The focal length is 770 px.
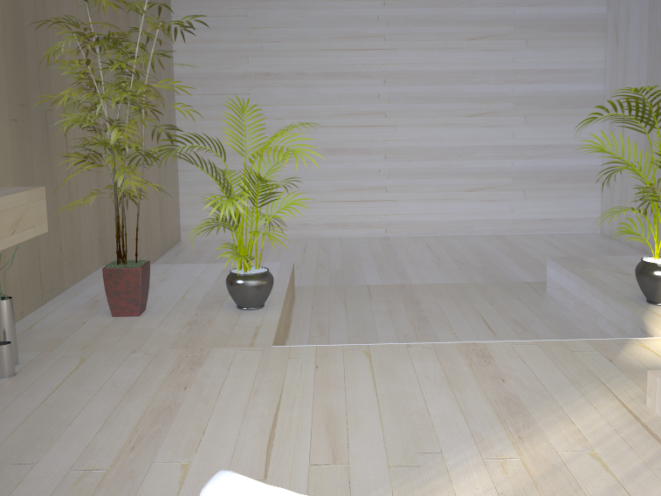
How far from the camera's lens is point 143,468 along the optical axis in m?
2.34

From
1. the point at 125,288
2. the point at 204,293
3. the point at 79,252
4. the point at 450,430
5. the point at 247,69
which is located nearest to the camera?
the point at 450,430

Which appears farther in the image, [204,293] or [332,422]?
[204,293]

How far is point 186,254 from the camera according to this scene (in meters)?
7.49

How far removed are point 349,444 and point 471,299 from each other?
3.15 meters

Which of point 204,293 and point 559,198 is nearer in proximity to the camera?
point 204,293

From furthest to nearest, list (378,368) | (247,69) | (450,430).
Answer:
(247,69), (378,368), (450,430)

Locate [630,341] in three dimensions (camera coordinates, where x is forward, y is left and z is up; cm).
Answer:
(347, -136, -42)

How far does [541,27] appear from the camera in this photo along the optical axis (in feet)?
26.2

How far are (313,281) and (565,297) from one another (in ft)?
6.50

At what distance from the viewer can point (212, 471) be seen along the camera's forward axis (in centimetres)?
231

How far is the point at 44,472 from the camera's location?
2.33 m

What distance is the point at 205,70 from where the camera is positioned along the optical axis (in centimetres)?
808

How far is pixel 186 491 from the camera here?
2.19 meters

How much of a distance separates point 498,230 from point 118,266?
520 centimetres

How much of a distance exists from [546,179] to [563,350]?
17.1 ft

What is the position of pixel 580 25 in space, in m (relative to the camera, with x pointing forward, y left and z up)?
(8.00, -2.64, 2.35)

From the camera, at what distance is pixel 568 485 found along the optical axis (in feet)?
7.09

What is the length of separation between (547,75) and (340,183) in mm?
2485

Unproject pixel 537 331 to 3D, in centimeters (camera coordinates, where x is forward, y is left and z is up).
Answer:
(462, -124, -50)

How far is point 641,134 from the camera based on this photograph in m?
7.16

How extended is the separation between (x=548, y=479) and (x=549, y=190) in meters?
6.47

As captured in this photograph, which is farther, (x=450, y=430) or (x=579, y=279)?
(x=579, y=279)
